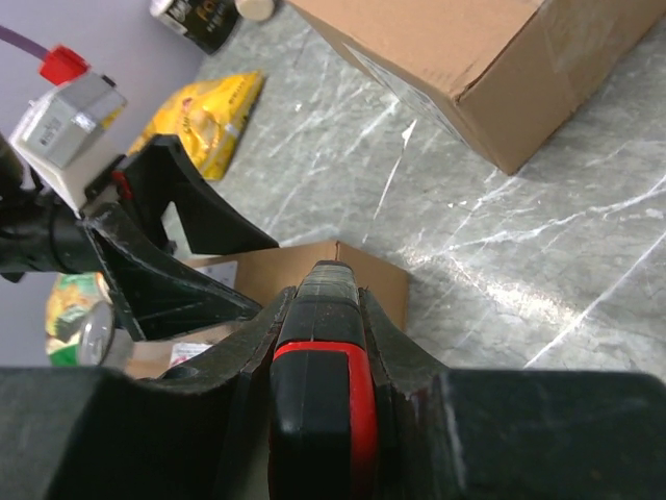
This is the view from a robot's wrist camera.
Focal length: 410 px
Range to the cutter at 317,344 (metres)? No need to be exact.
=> Around 0.08 metres.
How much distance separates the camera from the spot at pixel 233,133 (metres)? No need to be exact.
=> Around 0.55 metres.
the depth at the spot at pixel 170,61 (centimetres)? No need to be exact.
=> Around 72 centimetres.
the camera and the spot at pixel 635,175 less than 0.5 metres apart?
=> Yes.
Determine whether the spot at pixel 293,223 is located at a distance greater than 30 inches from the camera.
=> No.
